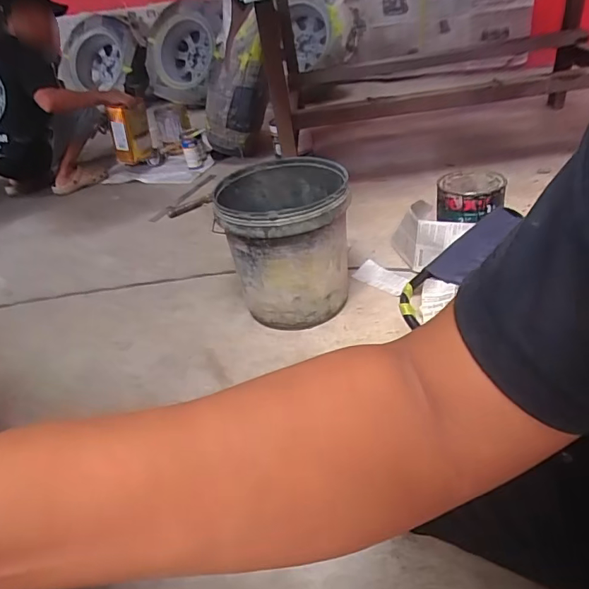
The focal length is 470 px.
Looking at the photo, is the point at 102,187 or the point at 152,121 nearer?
the point at 102,187

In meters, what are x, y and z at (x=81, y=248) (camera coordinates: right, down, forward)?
(-0.733, -0.159, 1.610)

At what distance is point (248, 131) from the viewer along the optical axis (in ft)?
6.328

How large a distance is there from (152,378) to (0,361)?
0.447 m

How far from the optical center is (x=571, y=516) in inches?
12.66

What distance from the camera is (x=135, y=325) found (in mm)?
1228

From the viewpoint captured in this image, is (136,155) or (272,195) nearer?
(272,195)

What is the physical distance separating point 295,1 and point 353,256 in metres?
1.776

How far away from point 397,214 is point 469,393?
139.9cm

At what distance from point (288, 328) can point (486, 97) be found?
0.981 metres

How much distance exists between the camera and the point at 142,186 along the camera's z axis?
2.077 m

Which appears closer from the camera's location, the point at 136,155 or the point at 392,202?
the point at 392,202

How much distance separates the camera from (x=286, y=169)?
1.162 metres

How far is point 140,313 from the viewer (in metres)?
1.264

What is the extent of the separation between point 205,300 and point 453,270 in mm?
712

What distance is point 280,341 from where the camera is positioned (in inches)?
43.24

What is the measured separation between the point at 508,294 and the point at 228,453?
134 millimetres

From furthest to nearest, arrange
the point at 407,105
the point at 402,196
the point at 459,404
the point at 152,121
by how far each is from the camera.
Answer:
the point at 152,121 → the point at 402,196 → the point at 407,105 → the point at 459,404

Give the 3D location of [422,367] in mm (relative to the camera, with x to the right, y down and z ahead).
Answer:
(62, 36, 228)

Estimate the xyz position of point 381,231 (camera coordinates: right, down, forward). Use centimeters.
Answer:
(27.4, -19.6, 147.0)

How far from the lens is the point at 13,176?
6.591 feet

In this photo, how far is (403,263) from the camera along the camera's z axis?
129.8cm

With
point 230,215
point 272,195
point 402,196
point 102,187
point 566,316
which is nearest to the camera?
point 566,316
